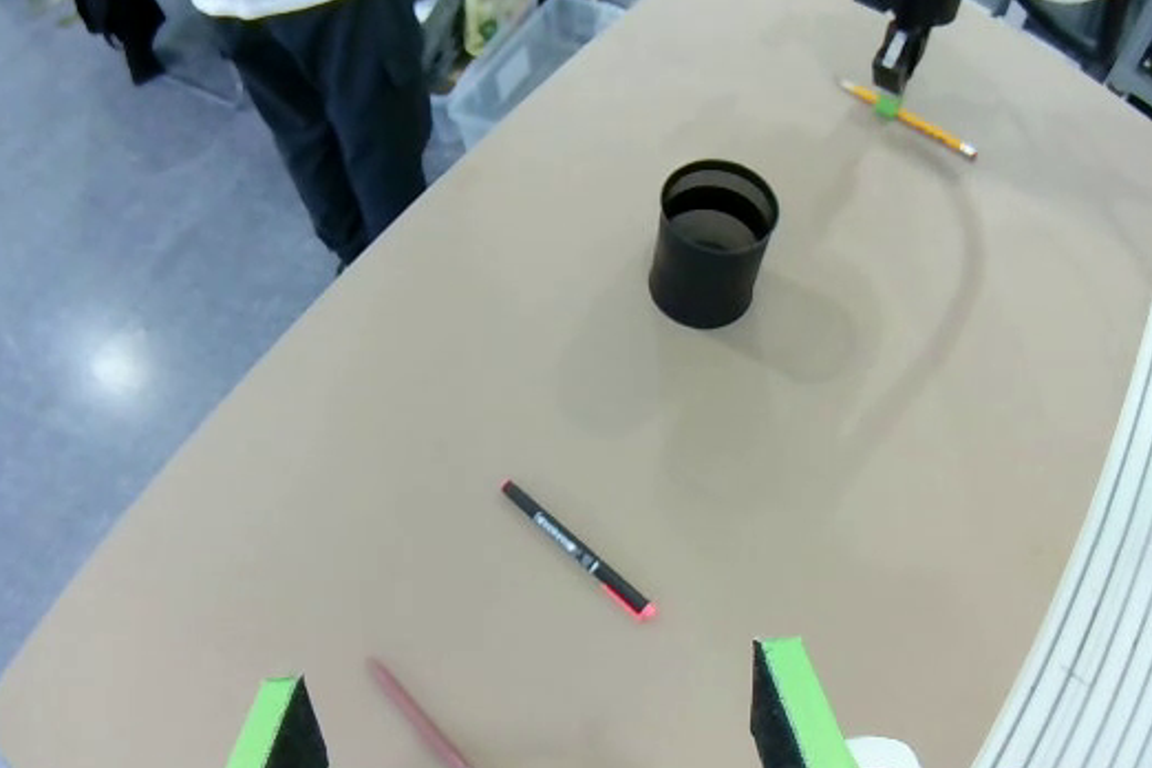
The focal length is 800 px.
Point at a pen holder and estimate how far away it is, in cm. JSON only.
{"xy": [718, 206], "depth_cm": 55.7}
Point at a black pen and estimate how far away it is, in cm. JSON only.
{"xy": [574, 548], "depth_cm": 53.0}
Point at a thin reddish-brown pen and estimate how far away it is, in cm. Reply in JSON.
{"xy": [438, 742], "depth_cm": 49.1}
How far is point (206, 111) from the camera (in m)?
2.028
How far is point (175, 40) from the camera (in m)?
2.181
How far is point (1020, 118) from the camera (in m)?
0.673
